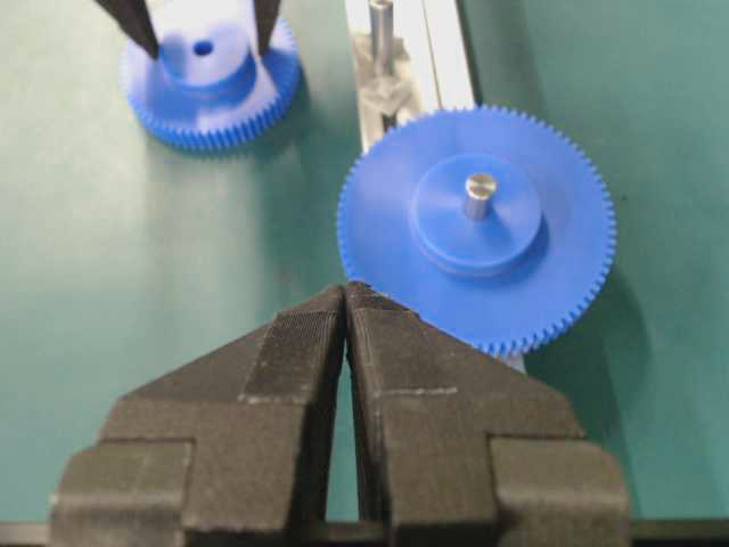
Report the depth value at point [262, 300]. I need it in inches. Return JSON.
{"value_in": 14.4}
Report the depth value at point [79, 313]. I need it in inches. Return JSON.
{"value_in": 14.4}
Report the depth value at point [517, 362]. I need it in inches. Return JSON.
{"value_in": 13.0}
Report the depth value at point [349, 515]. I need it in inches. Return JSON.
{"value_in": 12.6}
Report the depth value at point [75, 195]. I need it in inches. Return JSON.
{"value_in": 15.5}
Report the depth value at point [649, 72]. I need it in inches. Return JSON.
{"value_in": 16.0}
